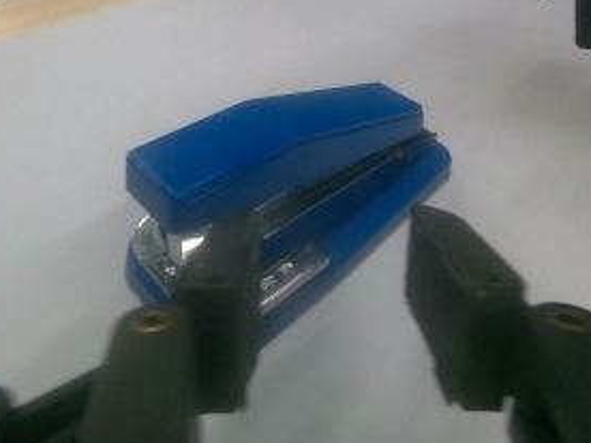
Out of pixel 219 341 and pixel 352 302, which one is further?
pixel 352 302

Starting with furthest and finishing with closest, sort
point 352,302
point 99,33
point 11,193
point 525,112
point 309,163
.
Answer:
point 99,33 → point 525,112 → point 11,193 → point 352,302 → point 309,163

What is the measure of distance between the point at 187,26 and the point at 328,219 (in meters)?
0.18

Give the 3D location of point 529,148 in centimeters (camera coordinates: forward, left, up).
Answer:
(22.0, -11.1, 3.5)

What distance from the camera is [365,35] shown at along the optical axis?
281mm

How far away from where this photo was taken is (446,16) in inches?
12.08

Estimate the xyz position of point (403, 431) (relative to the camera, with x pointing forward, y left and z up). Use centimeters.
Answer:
(13.1, -3.0, -5.9)

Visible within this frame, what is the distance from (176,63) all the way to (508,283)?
0.718 ft

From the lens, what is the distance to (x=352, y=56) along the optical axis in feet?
0.87

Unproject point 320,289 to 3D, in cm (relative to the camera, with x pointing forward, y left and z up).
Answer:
(15.5, -0.8, -2.3)

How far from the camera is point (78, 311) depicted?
14.7 centimetres

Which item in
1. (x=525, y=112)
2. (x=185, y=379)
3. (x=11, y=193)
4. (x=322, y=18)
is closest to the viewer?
(x=185, y=379)

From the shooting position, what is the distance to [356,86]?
0.555 feet

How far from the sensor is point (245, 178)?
11.7 cm

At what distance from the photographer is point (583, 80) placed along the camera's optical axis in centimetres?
26.6

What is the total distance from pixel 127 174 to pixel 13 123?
129 millimetres

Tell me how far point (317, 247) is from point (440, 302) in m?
0.07

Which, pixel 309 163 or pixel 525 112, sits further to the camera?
pixel 525 112

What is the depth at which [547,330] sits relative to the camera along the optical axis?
0.223 ft

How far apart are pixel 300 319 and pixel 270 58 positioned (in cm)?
16.1

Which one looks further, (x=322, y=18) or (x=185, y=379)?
(x=322, y=18)

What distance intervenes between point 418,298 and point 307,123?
0.06 m

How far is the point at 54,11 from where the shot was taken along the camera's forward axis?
318 mm
